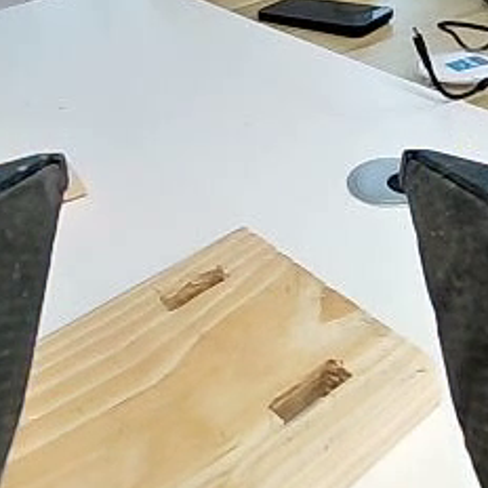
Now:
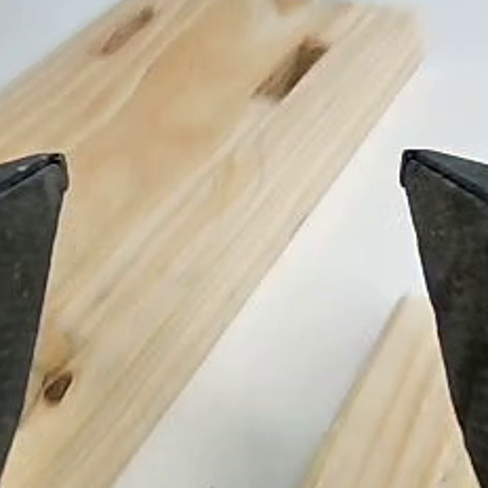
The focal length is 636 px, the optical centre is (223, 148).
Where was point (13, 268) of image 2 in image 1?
on the gripper
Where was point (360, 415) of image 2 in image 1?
out of view
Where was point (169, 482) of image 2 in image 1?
out of view
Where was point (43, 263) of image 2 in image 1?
on the gripper
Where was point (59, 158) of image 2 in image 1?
on the gripper
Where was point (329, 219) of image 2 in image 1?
out of view
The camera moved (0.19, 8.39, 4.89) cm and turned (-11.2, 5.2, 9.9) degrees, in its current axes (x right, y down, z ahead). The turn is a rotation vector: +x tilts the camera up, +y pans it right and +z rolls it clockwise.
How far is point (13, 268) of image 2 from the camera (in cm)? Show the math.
In image 1: it moves with the camera, so can't triangulate
Estimated depth ~ 8.2 cm
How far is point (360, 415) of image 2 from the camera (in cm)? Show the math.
In image 1: out of view, so can't triangulate
Estimated depth ~ 17.1 cm
